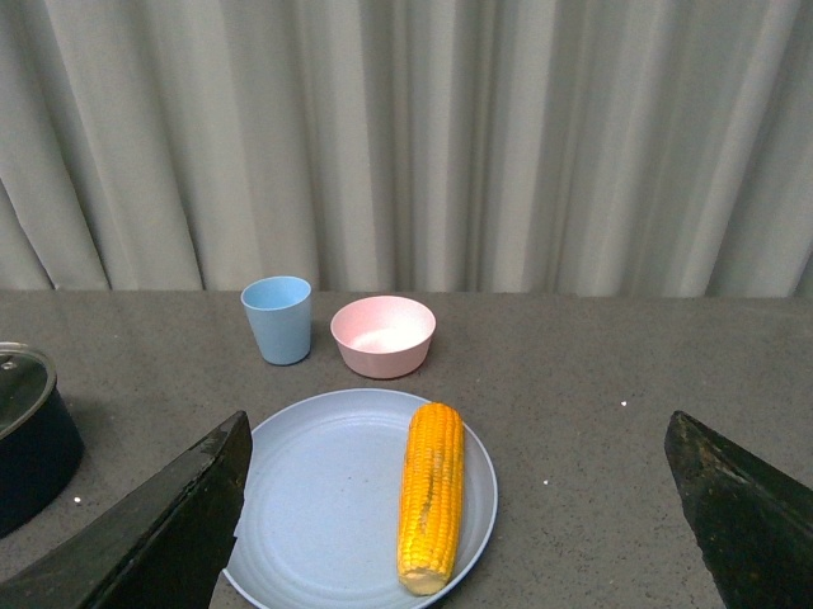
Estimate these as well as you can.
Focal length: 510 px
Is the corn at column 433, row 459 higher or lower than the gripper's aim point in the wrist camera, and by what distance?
231 mm down.
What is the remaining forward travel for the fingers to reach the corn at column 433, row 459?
~210 mm.
